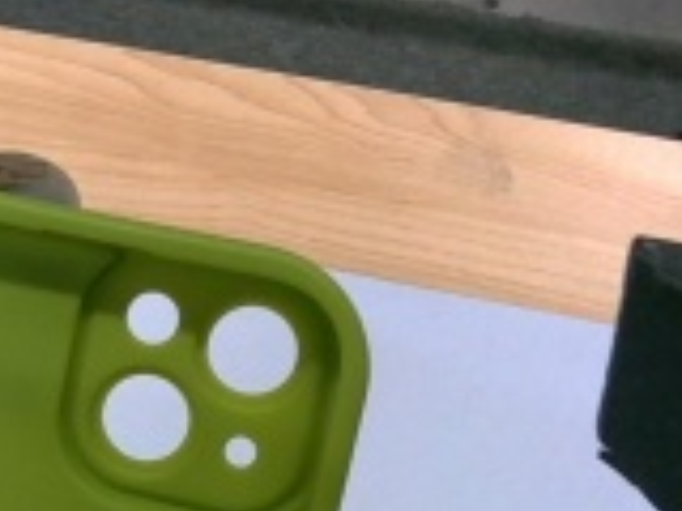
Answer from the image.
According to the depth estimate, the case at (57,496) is 13.0 cm from the camera.
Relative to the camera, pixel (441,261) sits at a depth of 29.4 cm.
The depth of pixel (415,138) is 32.5 cm.
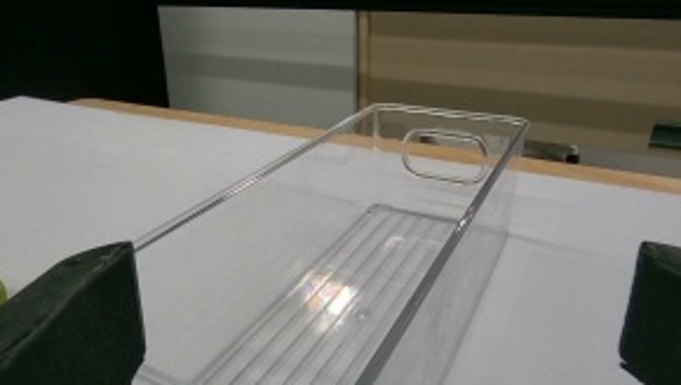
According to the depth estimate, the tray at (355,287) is 27.2 cm from the camera.
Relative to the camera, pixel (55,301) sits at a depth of 6.8 cm.
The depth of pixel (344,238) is 32.0 cm.
